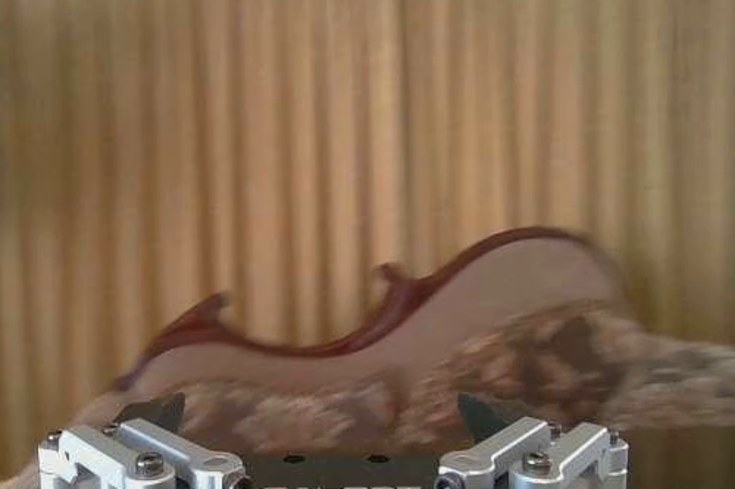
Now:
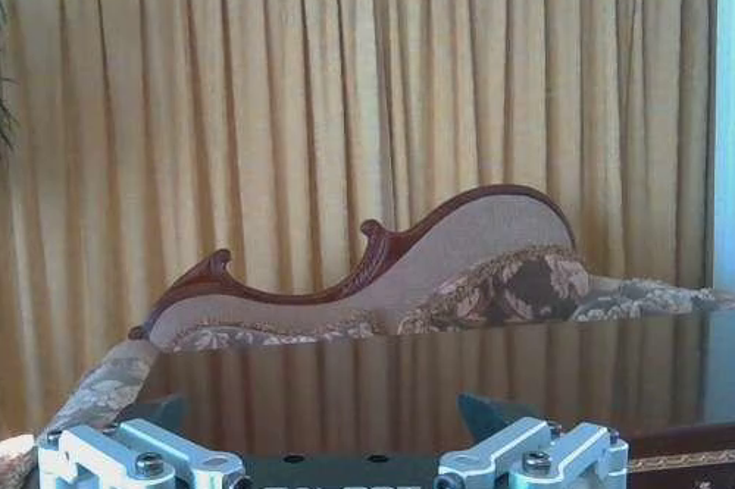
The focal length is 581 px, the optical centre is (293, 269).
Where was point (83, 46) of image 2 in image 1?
[82, 68]
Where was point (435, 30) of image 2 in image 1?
[464, 56]
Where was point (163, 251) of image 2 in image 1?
[160, 292]
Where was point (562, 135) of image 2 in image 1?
[603, 173]
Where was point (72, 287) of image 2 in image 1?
[61, 326]
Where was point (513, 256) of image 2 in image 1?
[552, 311]
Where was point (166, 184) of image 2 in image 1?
[167, 217]
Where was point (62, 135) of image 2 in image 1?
[57, 163]
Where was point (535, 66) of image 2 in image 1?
[574, 97]
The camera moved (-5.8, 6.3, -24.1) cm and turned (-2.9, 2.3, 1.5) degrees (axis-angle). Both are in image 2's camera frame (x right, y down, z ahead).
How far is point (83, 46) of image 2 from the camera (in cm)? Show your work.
In image 1: (82, 68)
Lens distortion: small
Corrected for the turn = (82, 68) rotated by (2.9, -2.3, -1.5) degrees = (45, 37)
Shift in x = 45 − 83 = -38 px
Pixels from centre = 45 − 293 = -248 px
Depth = (focal length × move right − pixels from centre × move ahead) ÷ shift = (581 × (-5.8) − (-248) × (-24.1)) ÷ (-38) = (-3369.8 − 5976.8) ÷ (-38) = -9346.6 ÷ (-38) = 246.0 cm
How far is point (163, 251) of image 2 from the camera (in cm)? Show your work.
In image 1: (160, 292)
Lens distortion: small
Corrected for the turn = (160, 292) rotated by (2.9, -2.3, -1.5) degrees = (136, 266)
Shift in x = 136 − 163 = -27 px
Pixels from centre = 136 − 293 = -157 px
Depth = (focal length × move right − pixels from centre × move ahead) ÷ shift = (581 × (-5.8) − (-157) × (-24.1)) ÷ (-27) = (-3369.8 − 3783.7) ÷ (-27) = -7153.5 ÷ (-27) = 264.9 cm
